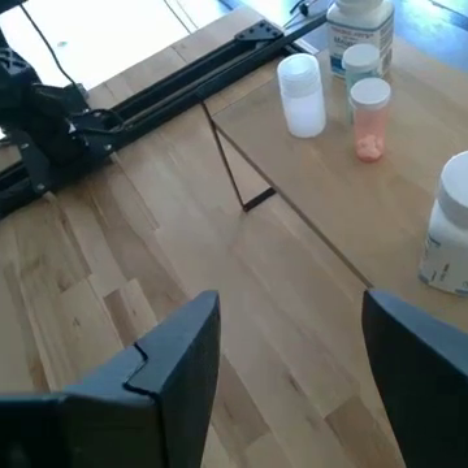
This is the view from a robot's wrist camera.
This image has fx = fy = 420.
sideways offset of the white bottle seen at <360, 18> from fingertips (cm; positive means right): +7.0
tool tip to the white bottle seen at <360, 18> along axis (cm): 27.8
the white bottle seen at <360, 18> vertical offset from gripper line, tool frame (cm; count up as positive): +9.9
